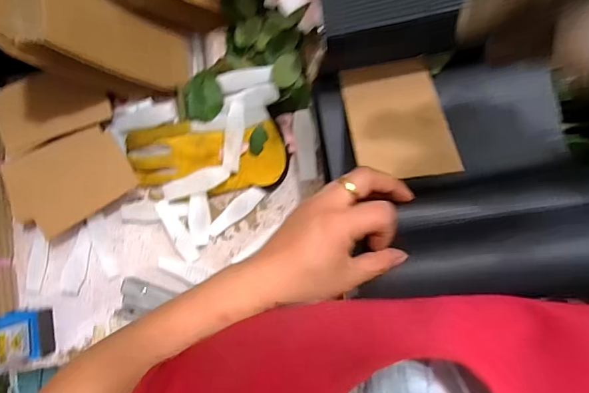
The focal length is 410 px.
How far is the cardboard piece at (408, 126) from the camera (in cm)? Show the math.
Edges: (387, 63), (412, 177)
Actual size ~ 10.7 cm
Size in the image = sqrt((412 - 387)**2 + (177 - 63)**2) = 117 px
Distance from the camera = focal length * actual size / size in the image = 410 * 10.7 / 117 = 37.5 cm
